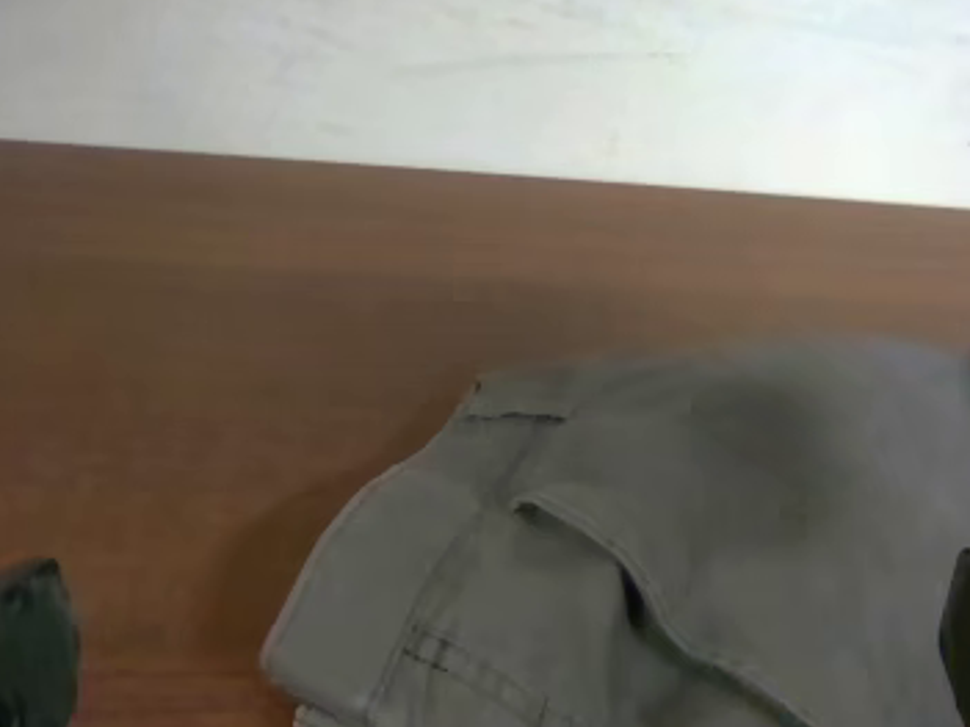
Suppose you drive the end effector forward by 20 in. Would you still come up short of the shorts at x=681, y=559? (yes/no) No
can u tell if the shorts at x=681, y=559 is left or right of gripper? Should be right.
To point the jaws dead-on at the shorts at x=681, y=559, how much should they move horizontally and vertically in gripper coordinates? Move the gripper 2.4 in to the right and 6.6 in down.
